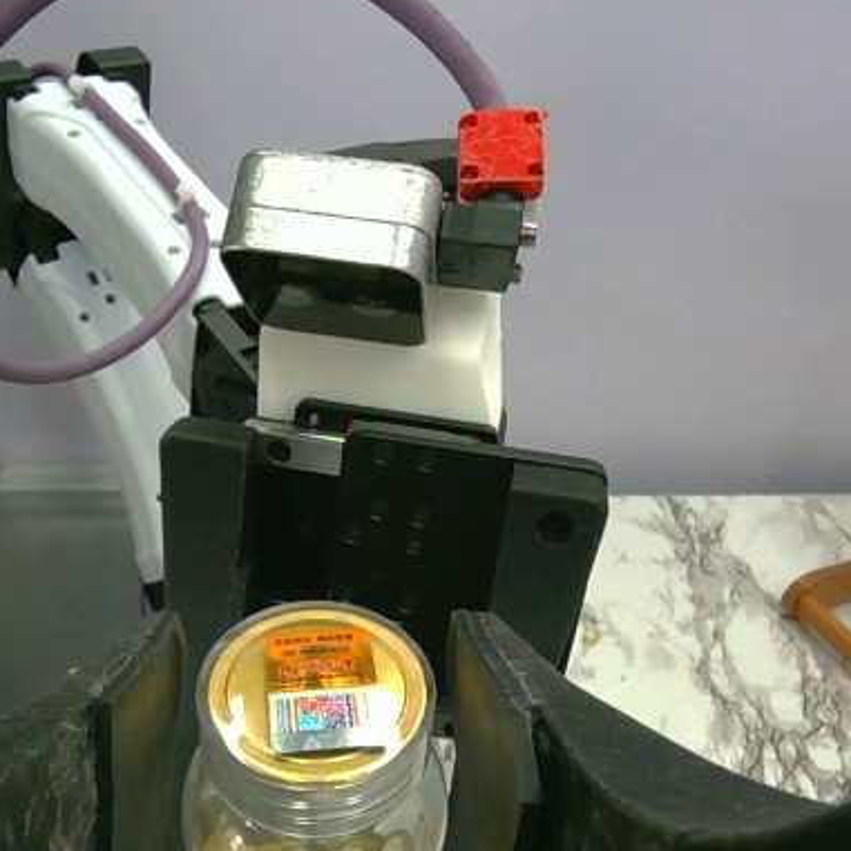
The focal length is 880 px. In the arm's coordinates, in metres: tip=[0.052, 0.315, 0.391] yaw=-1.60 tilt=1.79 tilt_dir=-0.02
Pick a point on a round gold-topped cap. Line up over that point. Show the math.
Round gold-topped cap: at (316, 691)
Spot straight below the gripper: (316, 640)
Gap right in the picture ≈ 0.000 m
Gap up in the picture ≈ -0.011 m
Picture right, in the arm's axes = (cos(yaw), sin(yaw)) = (cos(-1.60), sin(-1.60)) = (-0.029, -1.000)
Picture up, in the arm's axes = (-sin(yaw), cos(yaw)) = (1.000, -0.029)
Move = gap right × picture right + gap up × picture up = 0.000 × (-0.029, -1.000) + (-0.011) × (1.000, -0.029) = (-0.011, 0.000) m
New position = tip + move = (0.052, 0.315) + (-0.011, 0.000) = (0.041, 0.315) m
Distance to move = √((-0.011)² + 0.000²) = 0.011 m
Lined up before the move (within 0.02 m)? 0.011 < 0.02, so yes
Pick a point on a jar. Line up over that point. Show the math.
Jar: at (316, 791)
Spot straight below the gripper: (316, 640)
Gap right in the picture ≈ 0.001 m
Gap up in the picture ≈ -0.028 m
Picture right, in the arm's axes = (cos(yaw), sin(yaw)) = (cos(-1.60), sin(-1.60)) = (-0.029, -1.000)
Picture up, in the arm's axes = (-sin(yaw), cos(yaw)) = (1.000, -0.029)
Move = gap right × picture right + gap up × picture up = 0.001 × (-0.029, -1.000) + (-0.028) × (1.000, -0.029) = (-0.028, 0.000) m
New position = tip + move = (0.052, 0.315) + (-0.028, 0.000) = (0.024, 0.315) m
Distance to move = √((-0.028)² + 0.000²) = 0.028 m
Lined up before the move (within 0.02 m)? 0.028 ≥ 0.02, so no
